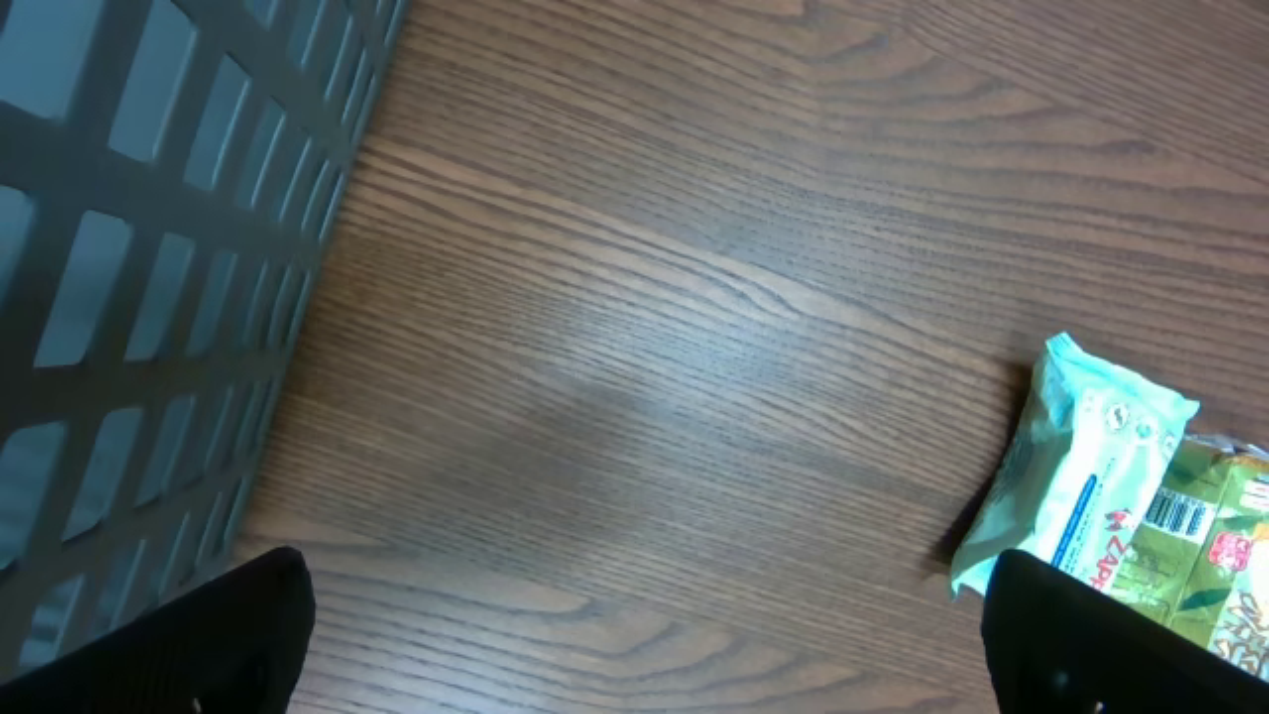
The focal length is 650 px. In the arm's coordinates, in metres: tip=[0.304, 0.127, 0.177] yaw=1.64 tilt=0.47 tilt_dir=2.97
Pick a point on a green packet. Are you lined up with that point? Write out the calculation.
Green packet: at (1192, 582)
Where the gripper would land: (582, 435)
Gap right in the picture ≈ 0.275 m
Gap up in the picture ≈ -0.064 m
Picture right, in the arm's axes = (cos(yaw), sin(yaw)) = (cos(1.64), sin(1.64)) = (-0.069, 0.998)
Picture up, in the arm's axes = (-sin(yaw), cos(yaw)) = (-0.998, -0.069)
Move = gap right × picture right + gap up × picture up = 0.275 × (-0.069, 0.998) + (-0.064) × (-0.998, -0.069) = (0.045, 0.279) m
New position = tip + move = (0.304, 0.127) + (0.045, 0.279) = (0.349, 0.406) m
Distance to move = √(0.045² + 0.279²) = 0.283 m
Lined up (within 0.02 m)? 0.283 ≥ 0.02, so no
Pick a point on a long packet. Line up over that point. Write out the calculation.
Long packet: at (1099, 433)
Where the gripper would land: (582, 435)
Gap right in the picture ≈ 0.219 m
Gap up in the picture ≈ 0.005 m
Picture right, in the arm's axes = (cos(yaw), sin(yaw)) = (cos(1.64), sin(1.64)) = (-0.069, 0.998)
Picture up, in the arm's axes = (-sin(yaw), cos(yaw)) = (-0.998, -0.069)
Move = gap right × picture right + gap up × picture up = 0.219 × (-0.069, 0.998) + 0.005 × (-0.998, -0.069) = (-0.020, 0.218) m
New position = tip + move = (0.304, 0.127) + (-0.020, 0.218) = (0.284, 0.345) m
Distance to move = √((-0.020)² + 0.218²) = 0.219 m
Lined up already (within 0.02 m)? 0.219 ≥ 0.02, so no
